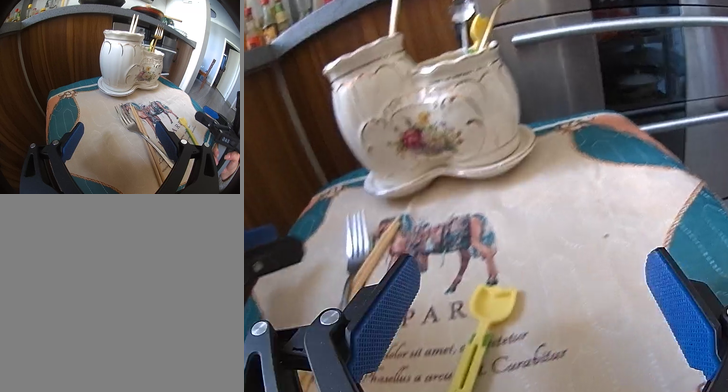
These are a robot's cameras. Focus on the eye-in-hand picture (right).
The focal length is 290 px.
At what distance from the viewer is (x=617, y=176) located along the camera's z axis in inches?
8.59

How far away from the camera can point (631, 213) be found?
180 millimetres

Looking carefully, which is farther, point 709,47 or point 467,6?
point 709,47

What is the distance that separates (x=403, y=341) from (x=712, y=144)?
2.374 feet

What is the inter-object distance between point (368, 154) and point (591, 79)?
1.398ft

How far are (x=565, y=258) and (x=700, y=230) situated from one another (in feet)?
0.29

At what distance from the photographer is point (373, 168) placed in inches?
10.56

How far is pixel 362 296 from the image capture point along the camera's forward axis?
87 mm

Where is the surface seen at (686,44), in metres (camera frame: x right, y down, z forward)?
(0.386, -0.300, 0.416)

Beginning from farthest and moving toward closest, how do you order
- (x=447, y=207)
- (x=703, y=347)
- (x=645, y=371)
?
(x=447, y=207), (x=645, y=371), (x=703, y=347)

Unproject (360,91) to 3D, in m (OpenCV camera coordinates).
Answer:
(-0.109, -0.085, 0.220)

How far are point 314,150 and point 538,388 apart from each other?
0.71 meters

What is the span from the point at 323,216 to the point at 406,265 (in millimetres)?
261

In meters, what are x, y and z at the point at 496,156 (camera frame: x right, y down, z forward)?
(0.009, -0.035, 0.254)

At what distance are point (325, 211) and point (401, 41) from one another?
0.704 ft

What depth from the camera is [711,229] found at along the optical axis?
14.0 centimetres

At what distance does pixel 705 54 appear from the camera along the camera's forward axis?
1.370ft

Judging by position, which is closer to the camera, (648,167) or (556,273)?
(556,273)

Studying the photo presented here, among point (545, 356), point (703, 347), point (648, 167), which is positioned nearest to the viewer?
point (703, 347)

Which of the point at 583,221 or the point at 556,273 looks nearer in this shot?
the point at 556,273

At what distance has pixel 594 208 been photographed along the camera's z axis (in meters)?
0.20

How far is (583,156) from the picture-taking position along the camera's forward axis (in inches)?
10.10

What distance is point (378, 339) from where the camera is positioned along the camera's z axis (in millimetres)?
81
